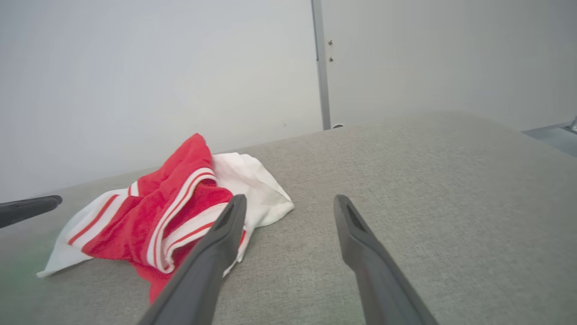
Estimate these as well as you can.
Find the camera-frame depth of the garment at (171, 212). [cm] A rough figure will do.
approx. 18 cm
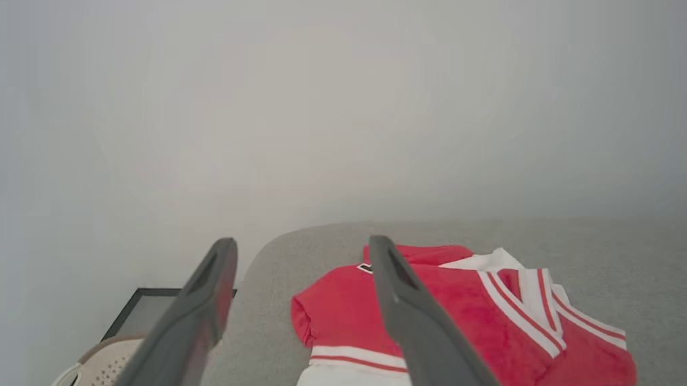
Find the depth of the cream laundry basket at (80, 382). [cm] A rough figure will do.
approx. 50 cm
